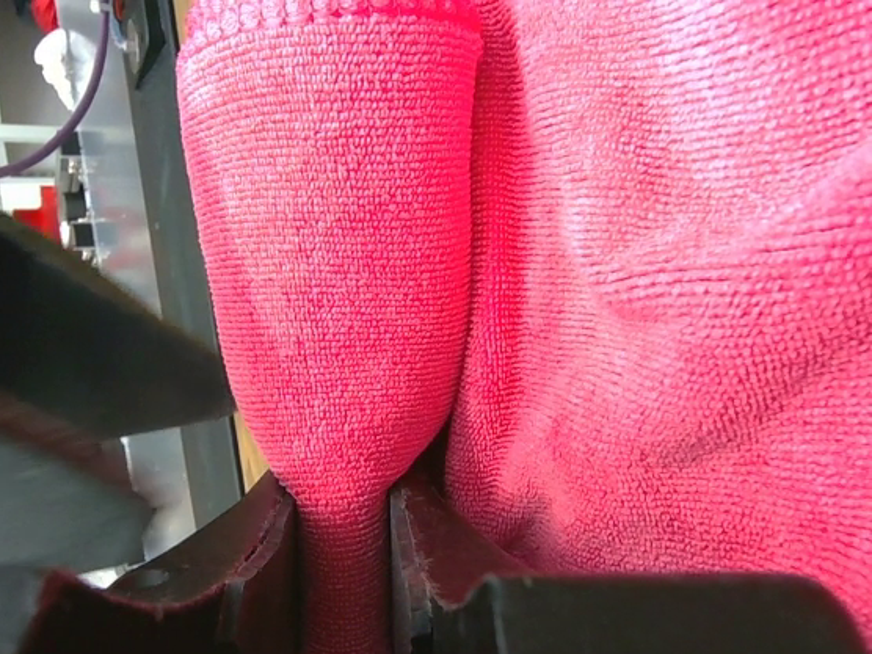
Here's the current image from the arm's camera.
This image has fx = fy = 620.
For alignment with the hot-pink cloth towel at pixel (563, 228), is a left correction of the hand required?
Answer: Nope
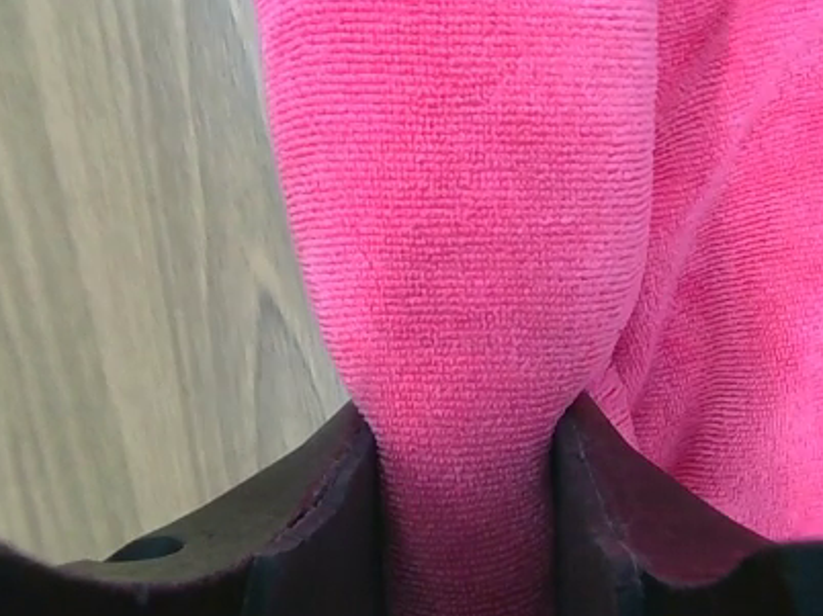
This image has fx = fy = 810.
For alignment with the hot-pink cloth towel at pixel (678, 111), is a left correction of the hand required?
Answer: Nope
